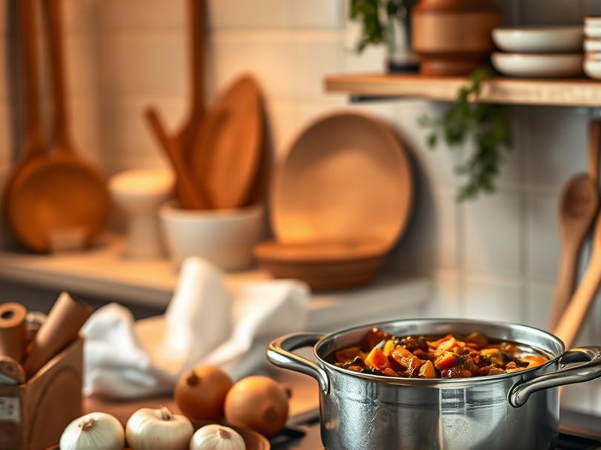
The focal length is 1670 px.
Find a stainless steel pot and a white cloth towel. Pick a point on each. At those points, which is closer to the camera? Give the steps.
Stainless steel pot: at (439, 406), depth ≈ 162.3 cm
White cloth towel: at (190, 332), depth ≈ 217.9 cm
Compare the depths: 162.3 < 217.9
Answer: stainless steel pot
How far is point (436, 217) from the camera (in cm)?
257.2
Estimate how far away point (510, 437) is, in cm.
165.7
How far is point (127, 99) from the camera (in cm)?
300.3
